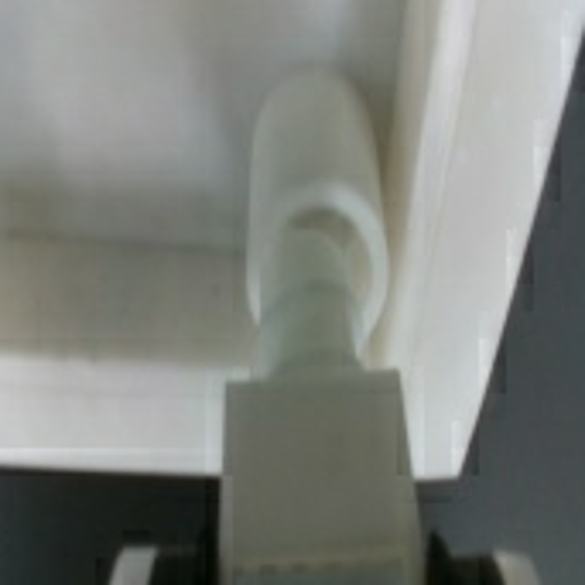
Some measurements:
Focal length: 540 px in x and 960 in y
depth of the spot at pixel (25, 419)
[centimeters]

14.6 centimetres

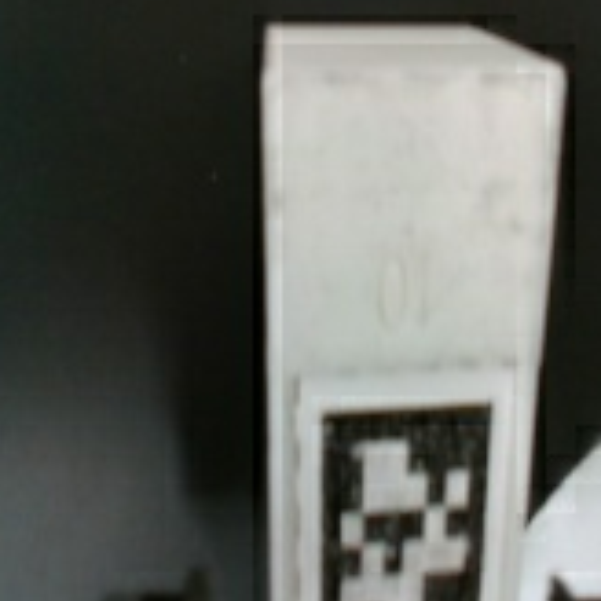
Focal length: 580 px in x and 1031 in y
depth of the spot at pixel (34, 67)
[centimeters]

8.3 centimetres

